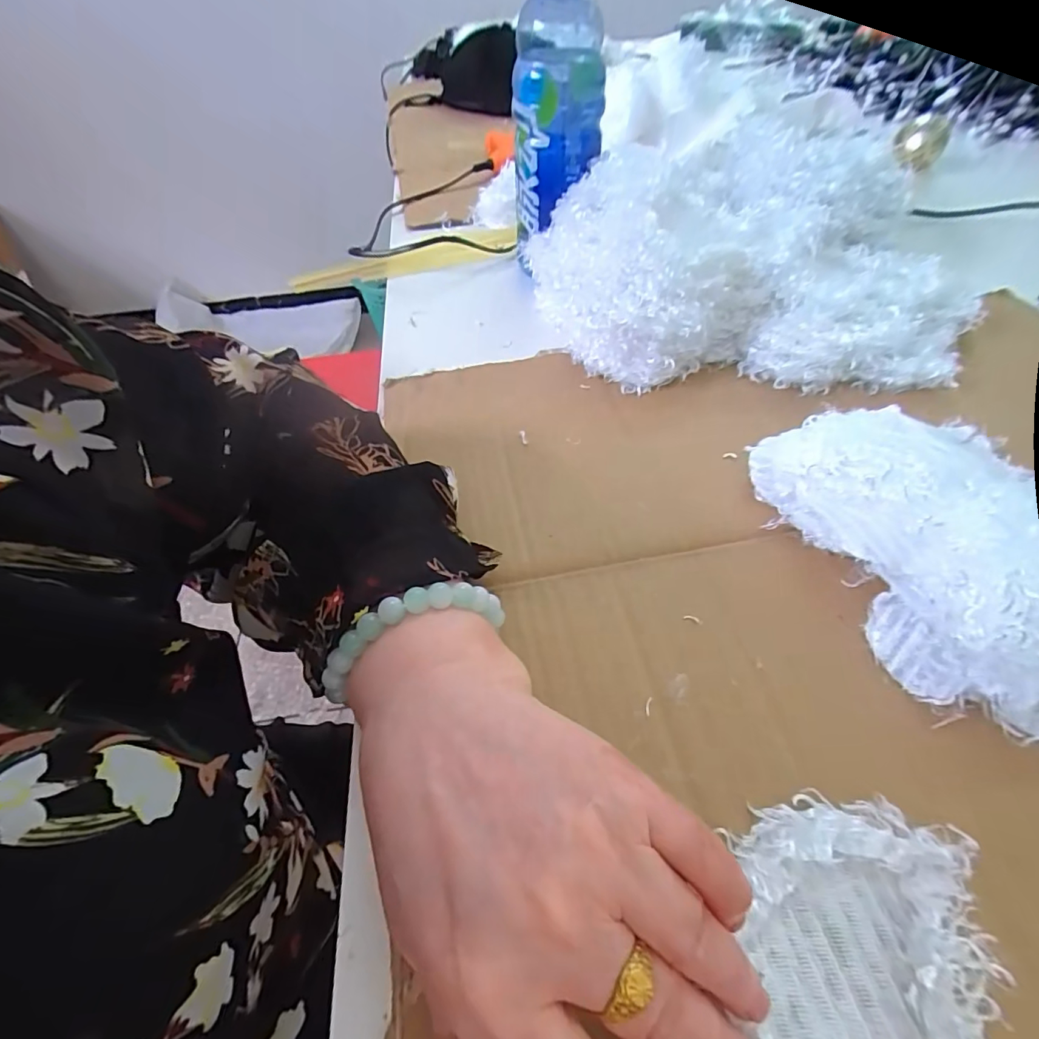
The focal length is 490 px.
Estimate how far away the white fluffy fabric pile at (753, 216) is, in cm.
38.6
